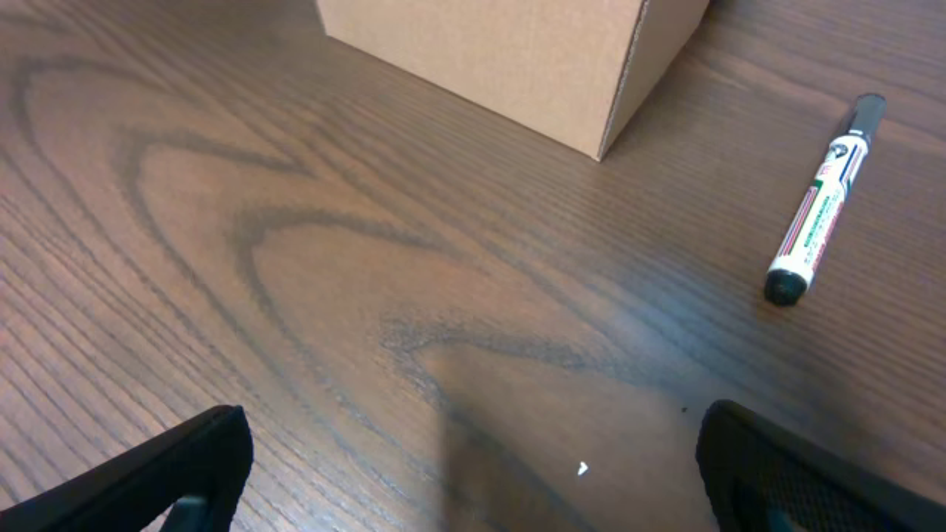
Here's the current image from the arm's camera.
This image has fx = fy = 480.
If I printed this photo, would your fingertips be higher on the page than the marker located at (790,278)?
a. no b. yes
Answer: a
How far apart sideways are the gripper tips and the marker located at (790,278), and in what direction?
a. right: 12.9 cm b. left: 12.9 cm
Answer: a
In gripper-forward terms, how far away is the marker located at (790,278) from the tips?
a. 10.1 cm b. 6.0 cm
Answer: a
